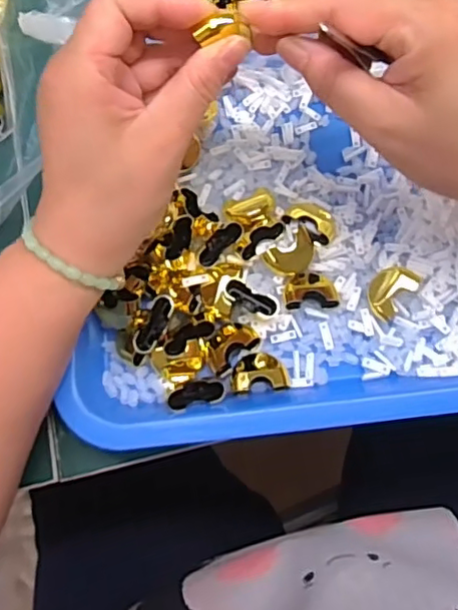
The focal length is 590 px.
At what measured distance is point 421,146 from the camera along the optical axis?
0.23 metres

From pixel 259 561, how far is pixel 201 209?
188 millimetres

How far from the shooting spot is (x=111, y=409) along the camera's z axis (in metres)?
0.32

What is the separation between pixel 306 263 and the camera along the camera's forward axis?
32.3 centimetres

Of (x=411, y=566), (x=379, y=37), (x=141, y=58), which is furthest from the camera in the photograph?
(x=411, y=566)

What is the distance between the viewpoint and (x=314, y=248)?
327 millimetres

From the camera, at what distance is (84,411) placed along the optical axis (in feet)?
1.00

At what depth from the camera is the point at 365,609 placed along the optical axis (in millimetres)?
290

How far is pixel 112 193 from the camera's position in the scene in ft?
0.79

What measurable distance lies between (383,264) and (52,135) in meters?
0.19

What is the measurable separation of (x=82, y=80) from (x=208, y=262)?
0.12m

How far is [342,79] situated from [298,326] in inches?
5.51

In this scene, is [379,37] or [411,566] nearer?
[379,37]

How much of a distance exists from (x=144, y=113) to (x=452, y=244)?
183mm

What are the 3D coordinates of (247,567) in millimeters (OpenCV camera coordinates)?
(9, 132, 338)

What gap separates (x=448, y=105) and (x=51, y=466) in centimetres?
25.9

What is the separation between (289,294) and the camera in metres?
0.32

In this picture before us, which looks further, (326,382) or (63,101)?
(326,382)

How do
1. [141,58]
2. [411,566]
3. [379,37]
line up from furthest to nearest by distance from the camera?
[411,566] > [141,58] > [379,37]

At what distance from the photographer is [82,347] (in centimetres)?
31.2

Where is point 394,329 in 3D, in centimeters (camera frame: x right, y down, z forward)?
(8.9, 1.1, 32.5)

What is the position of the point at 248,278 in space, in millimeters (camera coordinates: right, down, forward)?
(10, -16, 325)

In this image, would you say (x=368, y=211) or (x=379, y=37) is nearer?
(x=379, y=37)
